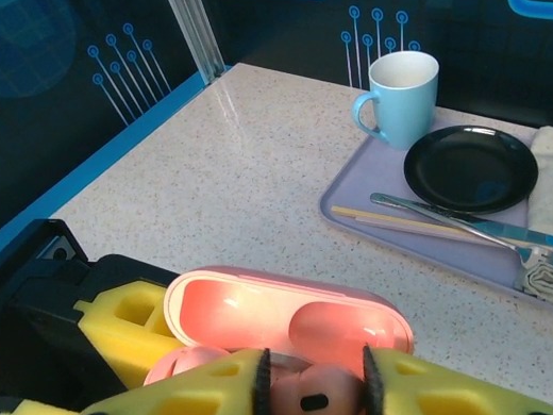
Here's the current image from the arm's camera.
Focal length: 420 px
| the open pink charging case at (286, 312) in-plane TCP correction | Left: 0.7cm and up: 0.8cm |
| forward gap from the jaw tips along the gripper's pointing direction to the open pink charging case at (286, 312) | 1.0cm |
